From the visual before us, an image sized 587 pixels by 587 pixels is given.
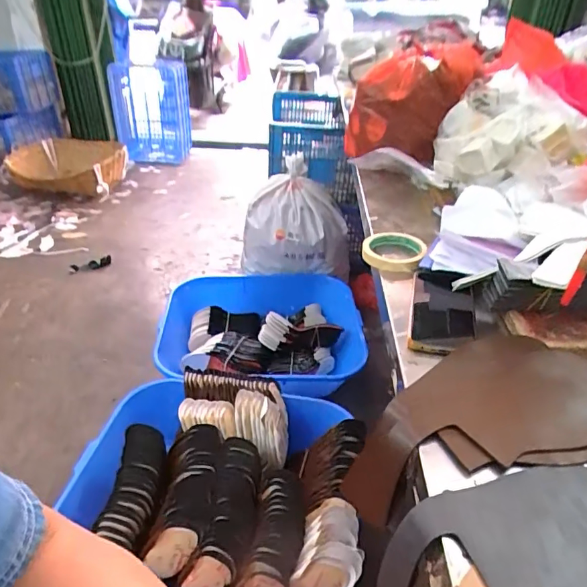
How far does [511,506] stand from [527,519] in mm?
13

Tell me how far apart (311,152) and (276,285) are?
0.742 meters

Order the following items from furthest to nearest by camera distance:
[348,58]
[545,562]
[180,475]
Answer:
[348,58]
[180,475]
[545,562]

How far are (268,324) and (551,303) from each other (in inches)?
39.94

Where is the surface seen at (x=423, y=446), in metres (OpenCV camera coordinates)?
(0.117, 0.138, 0.424)

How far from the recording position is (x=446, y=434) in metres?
0.426

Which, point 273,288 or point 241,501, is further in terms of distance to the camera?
point 273,288

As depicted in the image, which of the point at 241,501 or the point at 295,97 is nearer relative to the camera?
the point at 241,501

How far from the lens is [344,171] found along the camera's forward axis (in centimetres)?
170.5

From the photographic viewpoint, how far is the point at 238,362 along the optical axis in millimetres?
1450

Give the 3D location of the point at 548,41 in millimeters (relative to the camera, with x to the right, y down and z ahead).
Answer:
(659, -652, 1220)

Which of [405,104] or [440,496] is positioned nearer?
[440,496]

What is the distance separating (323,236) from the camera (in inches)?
63.91

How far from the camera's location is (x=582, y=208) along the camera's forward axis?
0.743m

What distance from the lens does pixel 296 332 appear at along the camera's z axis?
1481 mm

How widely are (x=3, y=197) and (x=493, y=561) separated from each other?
2770mm

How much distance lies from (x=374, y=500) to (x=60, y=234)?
224.9cm

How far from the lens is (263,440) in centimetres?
102.5

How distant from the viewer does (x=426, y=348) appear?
1.737 feet

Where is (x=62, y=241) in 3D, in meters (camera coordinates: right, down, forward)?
(-1.078, -0.243, 2.203)

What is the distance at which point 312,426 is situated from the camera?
1.199 meters

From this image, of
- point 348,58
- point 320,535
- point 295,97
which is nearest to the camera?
point 320,535

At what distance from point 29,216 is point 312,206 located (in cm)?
164.6
